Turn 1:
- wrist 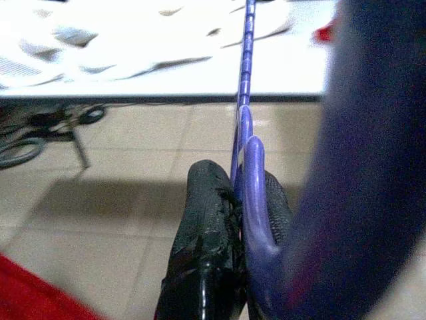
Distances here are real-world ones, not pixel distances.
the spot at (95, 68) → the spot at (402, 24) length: 0.423 m
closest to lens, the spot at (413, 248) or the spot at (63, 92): the spot at (413, 248)
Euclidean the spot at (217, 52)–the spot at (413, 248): 0.453 m
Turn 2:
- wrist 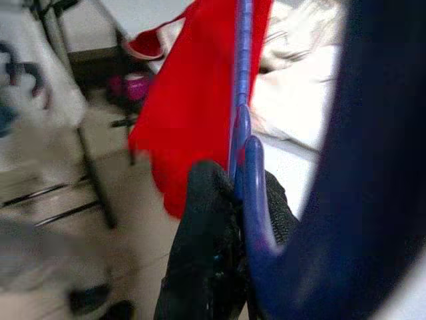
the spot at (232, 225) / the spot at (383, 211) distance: 0.034 m
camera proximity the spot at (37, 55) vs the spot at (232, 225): the spot at (232, 225)
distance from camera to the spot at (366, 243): 0.061 m
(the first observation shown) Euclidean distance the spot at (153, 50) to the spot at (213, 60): 0.098 m
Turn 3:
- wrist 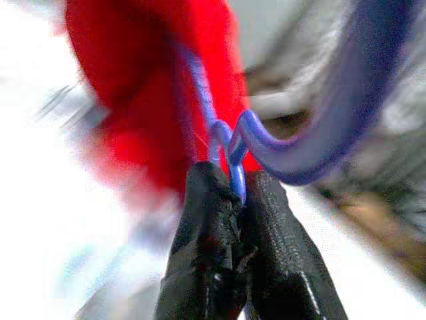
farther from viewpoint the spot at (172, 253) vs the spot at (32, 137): the spot at (32, 137)
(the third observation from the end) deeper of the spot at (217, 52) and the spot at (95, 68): the spot at (217, 52)
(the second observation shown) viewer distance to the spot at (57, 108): 0.644 m
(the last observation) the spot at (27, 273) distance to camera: 0.173 m
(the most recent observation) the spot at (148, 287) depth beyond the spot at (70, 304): 0.039 m
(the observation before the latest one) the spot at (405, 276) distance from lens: 0.063 m
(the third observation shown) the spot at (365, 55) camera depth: 0.061 m
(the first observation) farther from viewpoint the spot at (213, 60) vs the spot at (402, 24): the spot at (213, 60)
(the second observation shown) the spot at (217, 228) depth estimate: 0.065 m
